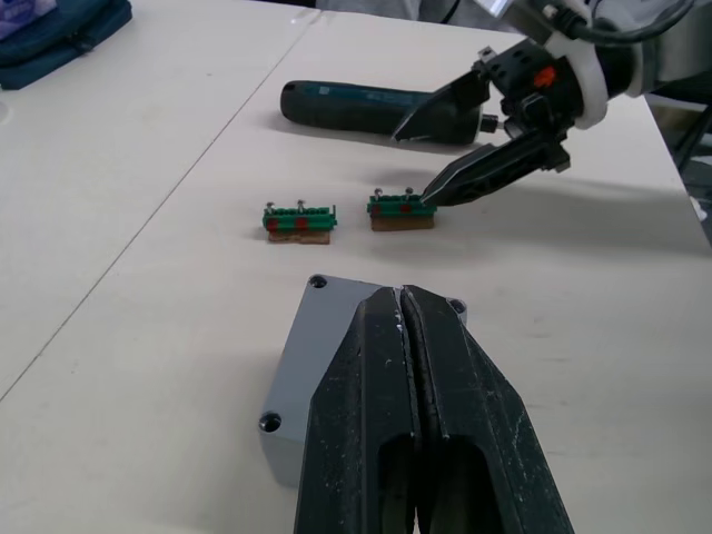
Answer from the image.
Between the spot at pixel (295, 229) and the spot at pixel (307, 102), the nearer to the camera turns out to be the spot at pixel (295, 229).
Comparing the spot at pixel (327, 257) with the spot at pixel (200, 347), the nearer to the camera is the spot at pixel (200, 347).
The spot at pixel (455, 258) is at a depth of 28.6 cm.
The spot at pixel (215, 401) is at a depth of 21.6 cm.
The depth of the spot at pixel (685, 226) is 32.5 cm.
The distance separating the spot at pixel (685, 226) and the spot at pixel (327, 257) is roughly 26.9 cm.
